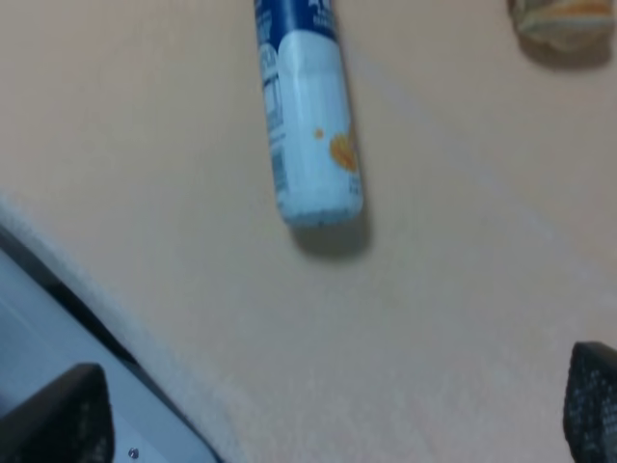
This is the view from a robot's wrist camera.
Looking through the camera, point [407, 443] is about 32.2 cm away.
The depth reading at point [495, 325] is 32.9 cm.
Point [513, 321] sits 32.9 cm from the camera.
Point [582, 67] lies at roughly 35.6 cm from the camera.
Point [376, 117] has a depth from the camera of 35.3 cm.
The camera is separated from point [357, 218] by 34.3 cm.
